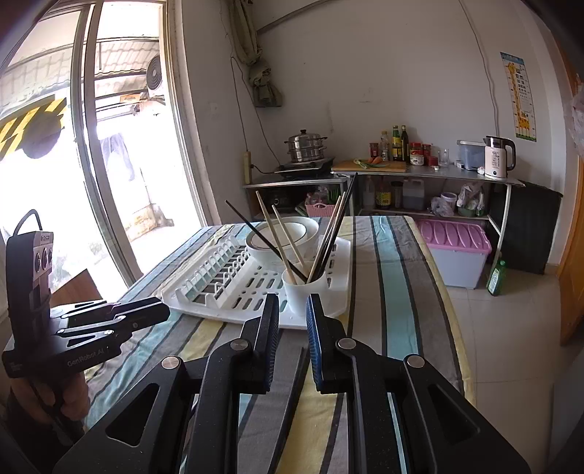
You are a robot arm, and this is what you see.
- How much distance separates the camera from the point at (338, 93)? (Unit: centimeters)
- about 119.8cm
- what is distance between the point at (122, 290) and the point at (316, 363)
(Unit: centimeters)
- about 118.0cm
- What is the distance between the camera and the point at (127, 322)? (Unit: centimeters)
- about 13.9cm
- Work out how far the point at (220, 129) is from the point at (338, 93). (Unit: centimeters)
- about 78.8cm
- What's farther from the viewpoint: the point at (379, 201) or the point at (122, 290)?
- the point at (379, 201)
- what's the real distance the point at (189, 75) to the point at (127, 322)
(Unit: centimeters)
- about 130.6cm
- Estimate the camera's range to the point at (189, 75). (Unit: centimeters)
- about 87.9cm
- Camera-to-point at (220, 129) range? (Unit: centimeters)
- about 116.0cm
